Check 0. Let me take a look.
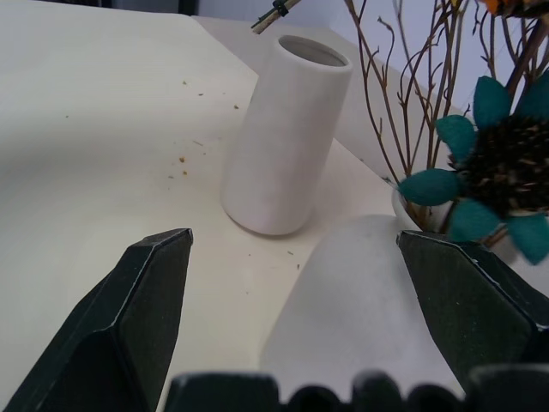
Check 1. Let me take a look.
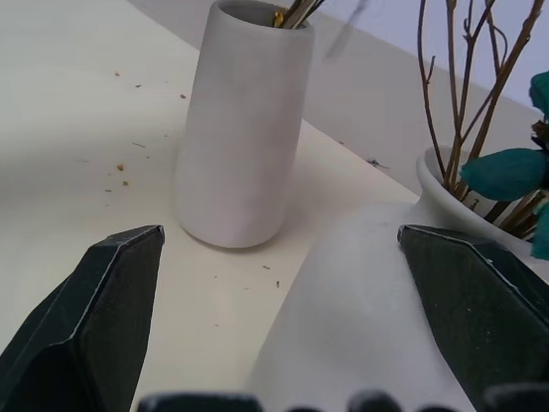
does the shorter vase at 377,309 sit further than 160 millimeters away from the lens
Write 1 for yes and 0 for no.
0

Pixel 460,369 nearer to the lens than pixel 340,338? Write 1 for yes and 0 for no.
1

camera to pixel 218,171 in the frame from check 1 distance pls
233 millimeters.

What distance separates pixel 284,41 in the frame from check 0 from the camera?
225 millimeters.

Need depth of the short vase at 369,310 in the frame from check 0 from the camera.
123 millimeters.

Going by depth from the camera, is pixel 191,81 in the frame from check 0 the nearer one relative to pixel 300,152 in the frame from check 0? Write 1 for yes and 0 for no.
0

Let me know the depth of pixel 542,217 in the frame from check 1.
78 millimeters.

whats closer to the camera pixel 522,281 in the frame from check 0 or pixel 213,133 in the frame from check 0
Pixel 522,281 in the frame from check 0.

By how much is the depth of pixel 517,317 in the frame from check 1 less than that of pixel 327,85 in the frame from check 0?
150 millimeters.

